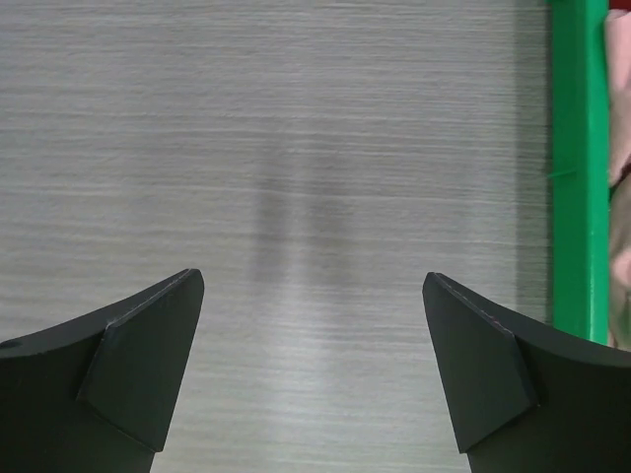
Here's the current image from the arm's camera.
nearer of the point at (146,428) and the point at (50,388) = the point at (50,388)
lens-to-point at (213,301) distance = 11.4in
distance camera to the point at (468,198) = 11.1in
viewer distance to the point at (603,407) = 2.3in
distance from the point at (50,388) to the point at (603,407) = 3.6in
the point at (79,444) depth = 3.0in
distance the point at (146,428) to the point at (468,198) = 9.9in
